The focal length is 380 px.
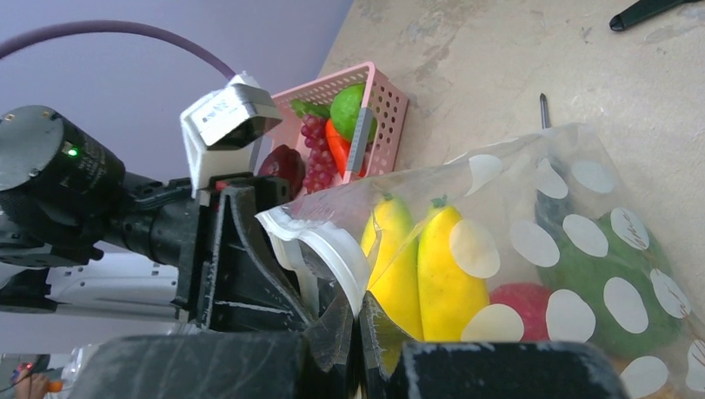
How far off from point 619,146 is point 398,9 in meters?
0.419

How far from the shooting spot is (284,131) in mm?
704

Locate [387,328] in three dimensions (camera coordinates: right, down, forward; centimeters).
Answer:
(0.9, 3.3, 9.6)

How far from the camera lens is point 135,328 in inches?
30.12

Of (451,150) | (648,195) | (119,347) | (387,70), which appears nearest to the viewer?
(119,347)

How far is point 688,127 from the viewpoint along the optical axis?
0.925ft

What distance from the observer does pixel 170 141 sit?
677 millimetres

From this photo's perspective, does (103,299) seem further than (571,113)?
Yes

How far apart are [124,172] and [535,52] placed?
15.91 inches

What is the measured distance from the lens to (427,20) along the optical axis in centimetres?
54.6

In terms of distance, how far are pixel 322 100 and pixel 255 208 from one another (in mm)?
410

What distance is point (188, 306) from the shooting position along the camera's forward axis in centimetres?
24.3

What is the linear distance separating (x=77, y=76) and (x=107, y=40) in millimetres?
71

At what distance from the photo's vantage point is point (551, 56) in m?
0.383

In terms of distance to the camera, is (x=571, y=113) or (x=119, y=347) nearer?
(x=119, y=347)

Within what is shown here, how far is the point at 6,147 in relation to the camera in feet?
0.690

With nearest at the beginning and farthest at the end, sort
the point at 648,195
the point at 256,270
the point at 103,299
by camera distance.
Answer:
1. the point at 256,270
2. the point at 648,195
3. the point at 103,299

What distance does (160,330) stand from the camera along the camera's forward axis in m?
0.794

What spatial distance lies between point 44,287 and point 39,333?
314 mm

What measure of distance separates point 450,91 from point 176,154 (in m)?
0.495

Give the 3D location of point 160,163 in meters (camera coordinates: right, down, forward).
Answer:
(-0.344, -0.064, 0.683)

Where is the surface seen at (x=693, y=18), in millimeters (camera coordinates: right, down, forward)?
(277, -147, 299)

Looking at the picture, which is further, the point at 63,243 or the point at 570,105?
the point at 570,105
